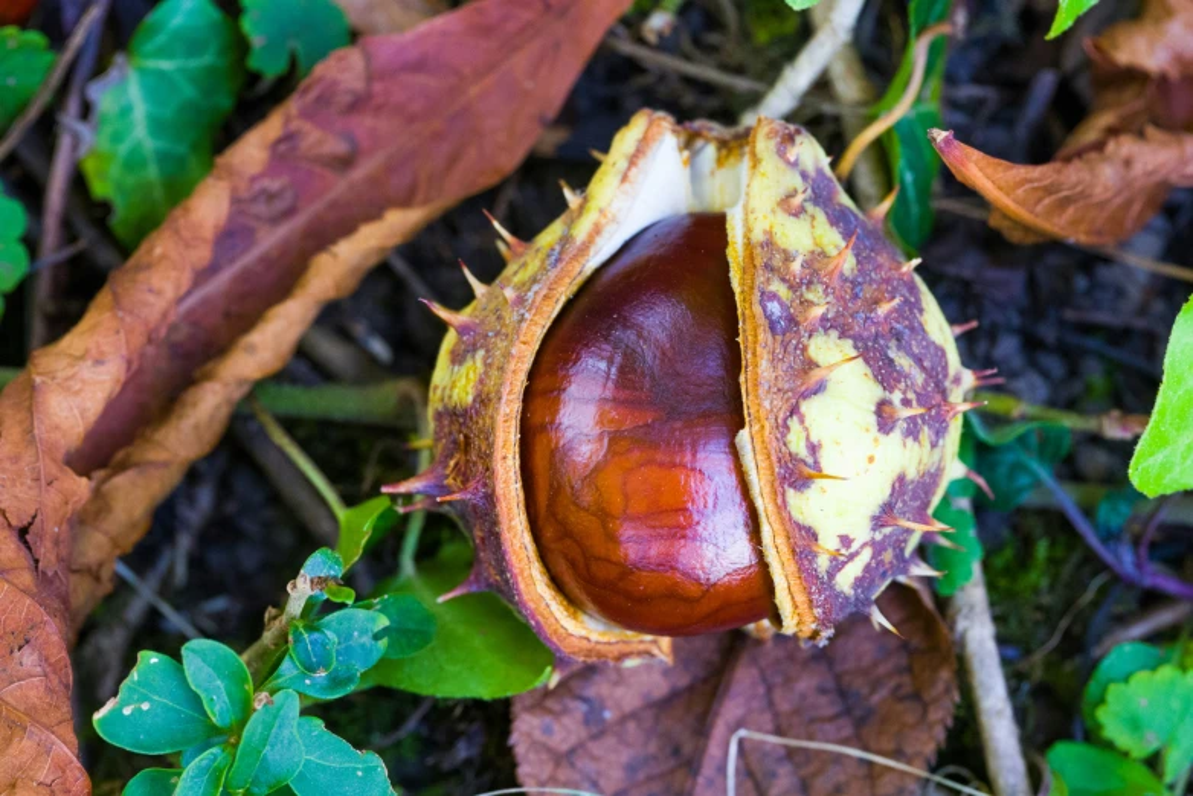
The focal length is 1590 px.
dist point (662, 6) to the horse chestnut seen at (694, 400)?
6.1 centimetres.

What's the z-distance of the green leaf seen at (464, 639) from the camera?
15.3 centimetres.

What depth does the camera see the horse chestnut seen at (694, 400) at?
13.2 centimetres.

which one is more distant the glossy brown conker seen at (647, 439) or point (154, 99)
Point (154, 99).

